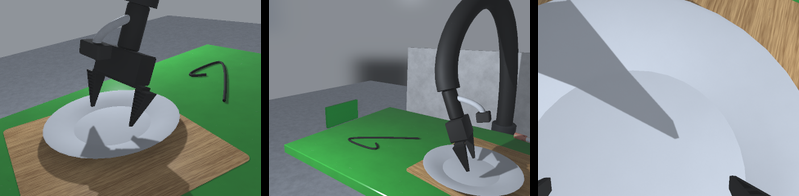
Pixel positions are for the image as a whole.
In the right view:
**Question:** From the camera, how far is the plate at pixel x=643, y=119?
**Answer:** 0.135 m.

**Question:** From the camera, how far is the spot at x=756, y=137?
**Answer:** 0.141 m.

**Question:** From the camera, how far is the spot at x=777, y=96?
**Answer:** 0.144 m.

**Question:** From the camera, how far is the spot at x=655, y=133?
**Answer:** 0.134 m.

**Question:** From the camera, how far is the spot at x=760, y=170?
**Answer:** 0.137 m.

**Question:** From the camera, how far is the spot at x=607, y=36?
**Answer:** 0.136 m.

